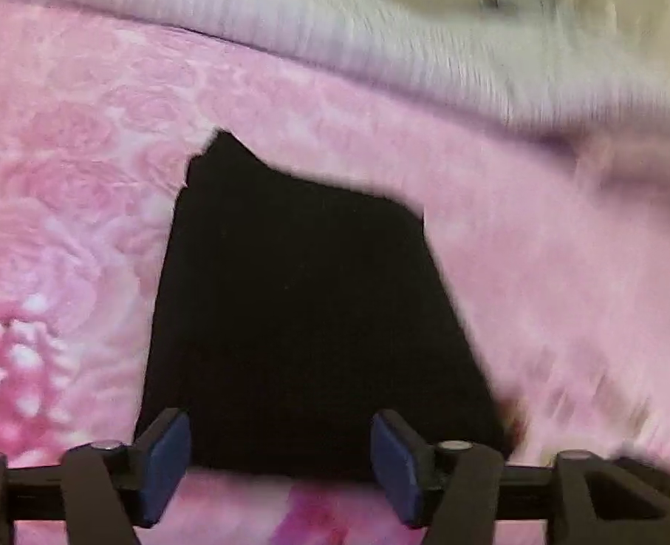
**Work out how far the spot at pixel [86, 242] is from the camera's viewpoint. (in centimeters)**
Approximately 35.0 centimetres.

**What's the depth of the spot at pixel [94, 31] in this frame in centimeters?**
Roughly 71.0 centimetres.

**Tell me how far into the scene the spot at pixel [334, 69] sits, measured from the camera. (in centimeters)**
Its depth is about 90.8 centimetres.

**Tell me the depth offset from the spot at pixel [515, 248] to the spot at pixel [555, 90]. (in centimeters)**
By about 35.5 centimetres.

**How far away does the spot at pixel [10, 331] sit from the point where this was shot in centimeters?**
Around 26.3 centimetres.

**What depth would a depth sensor at the camera report for the spot at pixel [141, 208] in centimeters?**
40.8 centimetres.

